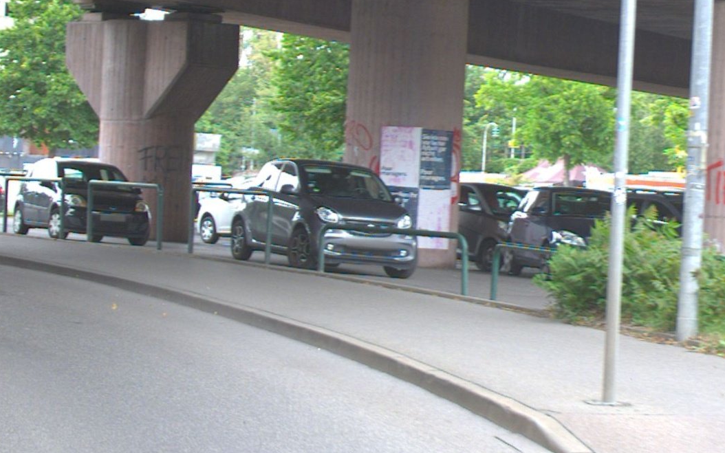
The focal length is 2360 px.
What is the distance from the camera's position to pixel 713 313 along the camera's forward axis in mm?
19397

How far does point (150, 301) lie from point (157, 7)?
27.1m

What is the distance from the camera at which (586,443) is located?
483 inches

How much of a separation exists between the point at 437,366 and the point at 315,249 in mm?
16208

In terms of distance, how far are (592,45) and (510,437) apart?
43.7 meters

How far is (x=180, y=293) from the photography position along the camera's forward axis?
2527 cm

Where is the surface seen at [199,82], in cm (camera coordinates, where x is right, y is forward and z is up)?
(-334, 4850, 294)

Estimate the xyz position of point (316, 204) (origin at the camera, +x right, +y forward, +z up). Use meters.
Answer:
(-0.63, 32.37, 0.30)

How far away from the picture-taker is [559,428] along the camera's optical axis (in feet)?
41.6

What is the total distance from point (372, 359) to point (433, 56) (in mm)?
22090

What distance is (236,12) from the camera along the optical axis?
48747 mm

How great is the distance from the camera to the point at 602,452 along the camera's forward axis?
12115 mm

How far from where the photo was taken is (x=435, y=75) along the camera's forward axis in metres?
39.5

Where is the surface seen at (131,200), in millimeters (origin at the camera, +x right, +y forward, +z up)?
(-4012, 41178, 454)

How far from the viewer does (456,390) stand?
50.7ft

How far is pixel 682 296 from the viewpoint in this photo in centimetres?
2011
